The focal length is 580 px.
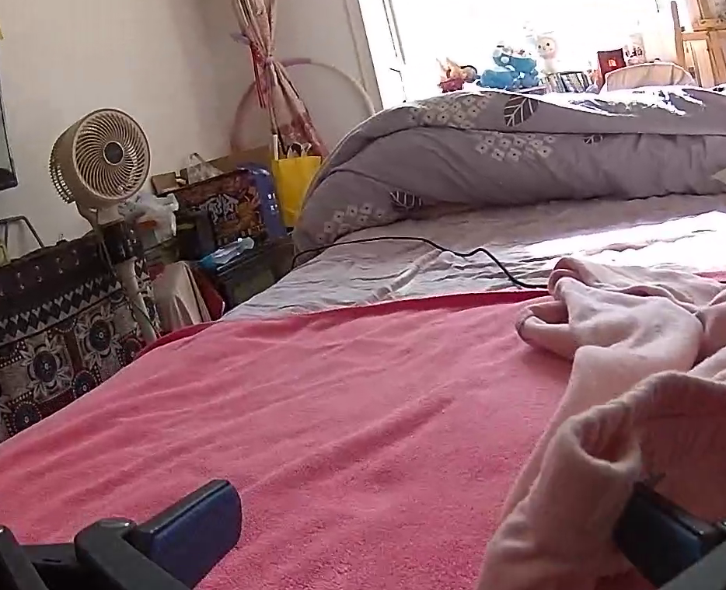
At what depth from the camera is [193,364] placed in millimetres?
478

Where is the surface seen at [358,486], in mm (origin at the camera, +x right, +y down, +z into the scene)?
(-3, 85, 251)

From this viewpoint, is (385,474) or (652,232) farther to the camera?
(652,232)

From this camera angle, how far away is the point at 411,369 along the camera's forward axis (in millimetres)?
387

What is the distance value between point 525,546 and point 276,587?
0.339 feet

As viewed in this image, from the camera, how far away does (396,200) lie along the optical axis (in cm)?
109.5

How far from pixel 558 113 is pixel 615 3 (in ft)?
7.464

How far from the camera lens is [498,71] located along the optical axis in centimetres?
291.3

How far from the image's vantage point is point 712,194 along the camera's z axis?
2.724 ft

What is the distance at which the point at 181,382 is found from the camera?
447 millimetres

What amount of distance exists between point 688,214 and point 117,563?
829 mm

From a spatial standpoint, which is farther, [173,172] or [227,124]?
[227,124]

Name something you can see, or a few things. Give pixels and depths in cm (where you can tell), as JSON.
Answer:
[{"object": "fan", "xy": [102, 157], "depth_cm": 136.7}, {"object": "covered cabinet", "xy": [28, 328], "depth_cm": 124.9}, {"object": "pink blanket", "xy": [308, 406], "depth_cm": 36.2}, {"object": "black cable", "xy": [463, 255]}]

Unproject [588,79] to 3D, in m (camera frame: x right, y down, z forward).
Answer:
(1.089, -1.099, 2.602)

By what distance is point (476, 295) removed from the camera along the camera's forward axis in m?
0.508

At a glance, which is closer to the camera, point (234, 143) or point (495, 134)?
point (495, 134)

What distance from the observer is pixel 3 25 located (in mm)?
1468

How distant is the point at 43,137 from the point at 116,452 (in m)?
1.701
